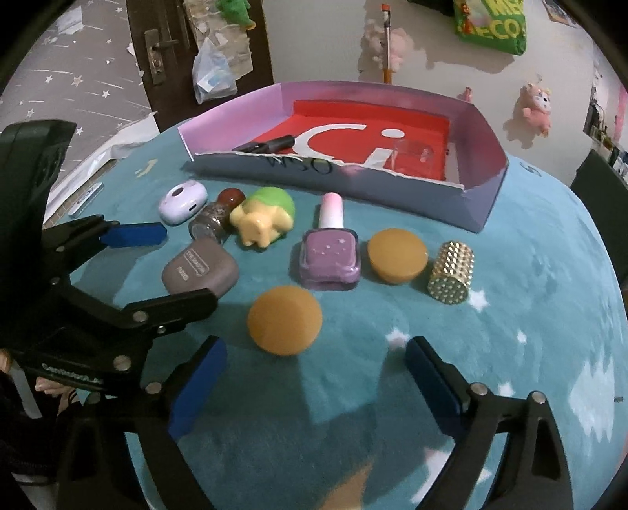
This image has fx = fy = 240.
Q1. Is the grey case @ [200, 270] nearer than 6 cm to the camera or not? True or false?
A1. False

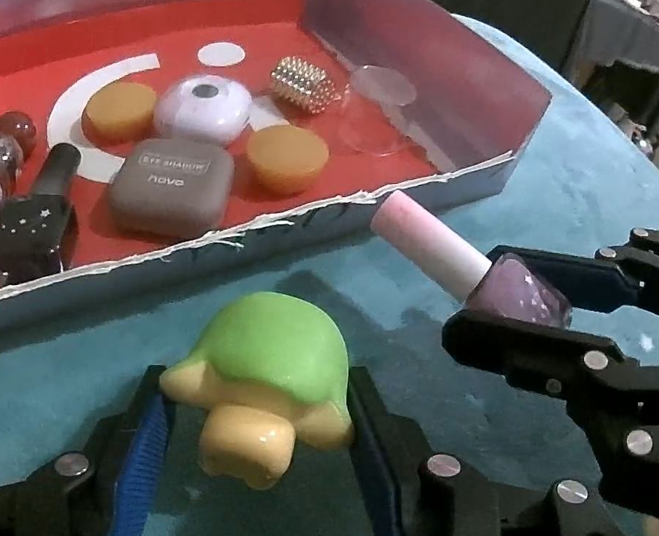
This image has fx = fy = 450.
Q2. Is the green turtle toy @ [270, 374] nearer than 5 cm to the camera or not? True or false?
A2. False

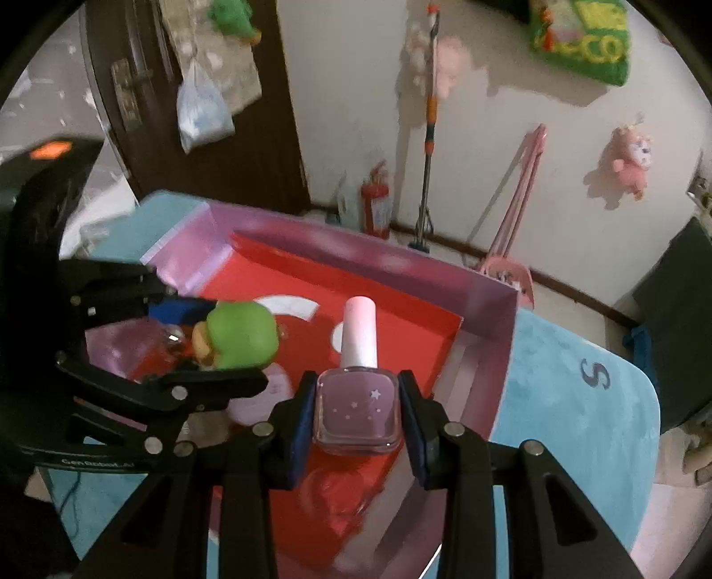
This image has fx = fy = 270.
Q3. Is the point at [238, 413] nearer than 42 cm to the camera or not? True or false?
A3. True

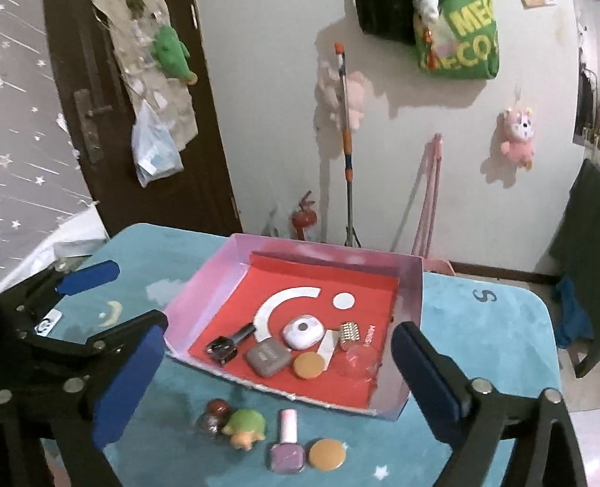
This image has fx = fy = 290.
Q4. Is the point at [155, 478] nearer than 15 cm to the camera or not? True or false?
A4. False

